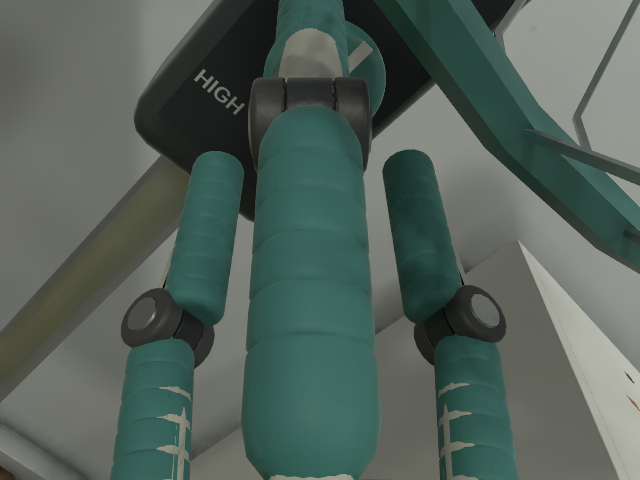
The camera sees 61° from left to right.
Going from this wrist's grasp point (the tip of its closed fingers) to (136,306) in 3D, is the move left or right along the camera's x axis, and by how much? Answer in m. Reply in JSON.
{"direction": "left", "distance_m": 0.038}

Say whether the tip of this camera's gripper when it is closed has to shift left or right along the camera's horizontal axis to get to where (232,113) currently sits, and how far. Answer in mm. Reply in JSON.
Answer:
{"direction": "left", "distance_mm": 24}

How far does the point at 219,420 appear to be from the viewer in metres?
0.781

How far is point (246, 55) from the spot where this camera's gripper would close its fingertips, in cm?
4.2

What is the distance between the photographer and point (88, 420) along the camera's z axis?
0.812m

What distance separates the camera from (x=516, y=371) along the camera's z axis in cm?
42.0

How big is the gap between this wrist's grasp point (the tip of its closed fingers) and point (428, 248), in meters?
0.036

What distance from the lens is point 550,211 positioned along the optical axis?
1.879ft

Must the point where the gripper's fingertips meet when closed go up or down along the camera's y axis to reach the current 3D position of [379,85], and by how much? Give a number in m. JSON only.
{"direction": "up", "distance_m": 0.019}

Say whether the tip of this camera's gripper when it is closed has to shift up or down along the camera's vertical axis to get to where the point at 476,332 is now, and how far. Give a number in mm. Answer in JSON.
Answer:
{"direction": "down", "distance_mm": 40}

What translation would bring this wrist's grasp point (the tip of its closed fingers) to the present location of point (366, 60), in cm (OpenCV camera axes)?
(1.3, -2.4, 0.4)

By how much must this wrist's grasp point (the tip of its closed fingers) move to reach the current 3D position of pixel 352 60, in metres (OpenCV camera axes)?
(0.010, -0.023, 0.004)

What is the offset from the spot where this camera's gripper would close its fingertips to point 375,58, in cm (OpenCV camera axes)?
(1.6, -2.4, 0.5)

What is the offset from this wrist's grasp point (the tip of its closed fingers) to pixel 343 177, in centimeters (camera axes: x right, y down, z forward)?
(0.5, 1.4, -6.7)

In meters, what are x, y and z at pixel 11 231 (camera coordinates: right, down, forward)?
(-0.375, -0.010, 0.663)

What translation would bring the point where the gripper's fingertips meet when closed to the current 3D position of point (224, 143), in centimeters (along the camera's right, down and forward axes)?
(-2.8, -0.9, 3.7)

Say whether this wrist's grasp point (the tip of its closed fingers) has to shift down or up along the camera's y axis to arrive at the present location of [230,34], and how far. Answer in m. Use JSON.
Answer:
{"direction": "up", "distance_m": 0.035}
